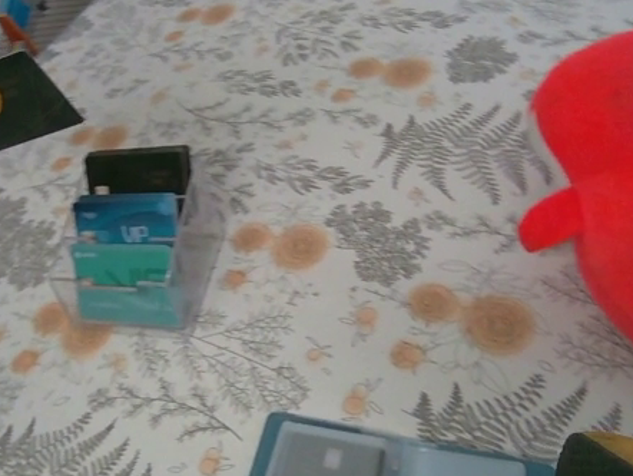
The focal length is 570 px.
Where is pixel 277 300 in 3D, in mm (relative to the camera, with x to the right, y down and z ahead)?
(-28, 44, 393)

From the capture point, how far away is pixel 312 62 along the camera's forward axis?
1.792 ft

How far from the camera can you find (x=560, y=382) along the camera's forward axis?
0.317 meters

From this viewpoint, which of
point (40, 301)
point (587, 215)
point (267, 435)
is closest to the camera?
point (587, 215)

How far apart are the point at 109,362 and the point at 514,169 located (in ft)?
1.053

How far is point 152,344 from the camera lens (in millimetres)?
396

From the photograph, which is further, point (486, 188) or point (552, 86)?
point (486, 188)

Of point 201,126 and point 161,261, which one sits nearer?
point 161,261

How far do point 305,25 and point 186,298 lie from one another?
337 millimetres

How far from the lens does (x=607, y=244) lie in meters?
0.297

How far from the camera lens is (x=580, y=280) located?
35.0 centimetres

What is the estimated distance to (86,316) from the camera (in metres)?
0.411

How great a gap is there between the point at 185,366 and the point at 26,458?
0.125 metres

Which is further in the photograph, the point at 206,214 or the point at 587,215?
the point at 206,214

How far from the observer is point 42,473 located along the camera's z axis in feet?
1.164

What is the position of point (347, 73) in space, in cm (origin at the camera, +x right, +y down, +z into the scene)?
(2.7, -14.9, 52.2)

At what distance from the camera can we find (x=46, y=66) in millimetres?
681

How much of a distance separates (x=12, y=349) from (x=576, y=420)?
0.396 metres

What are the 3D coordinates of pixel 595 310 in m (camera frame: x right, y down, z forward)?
(0.160, 0.042, 0.337)

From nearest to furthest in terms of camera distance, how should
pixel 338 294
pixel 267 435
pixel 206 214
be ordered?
pixel 267 435, pixel 338 294, pixel 206 214

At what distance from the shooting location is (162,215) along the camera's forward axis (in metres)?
0.395

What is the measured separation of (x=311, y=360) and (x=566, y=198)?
6.97 inches

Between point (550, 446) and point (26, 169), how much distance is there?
528 mm
